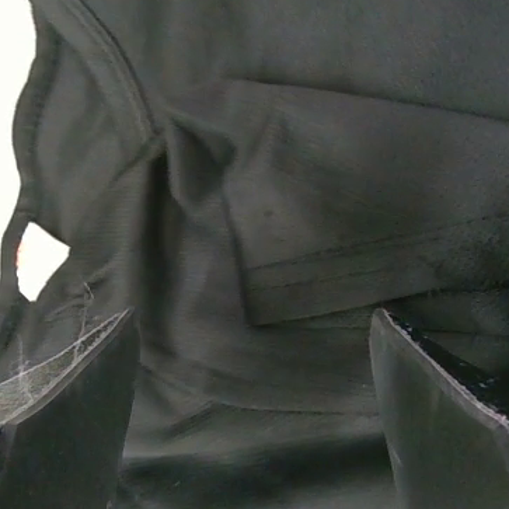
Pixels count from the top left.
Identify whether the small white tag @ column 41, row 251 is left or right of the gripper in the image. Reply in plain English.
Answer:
Compared with the jaws, the small white tag @ column 41, row 251 is off to the left.
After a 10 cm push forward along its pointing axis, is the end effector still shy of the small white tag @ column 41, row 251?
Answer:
nope
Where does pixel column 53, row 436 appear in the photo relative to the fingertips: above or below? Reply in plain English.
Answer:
In the photo, pixel column 53, row 436 is below the fingertips.
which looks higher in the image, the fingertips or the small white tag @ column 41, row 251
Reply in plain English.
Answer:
The small white tag @ column 41, row 251 is higher in the image.
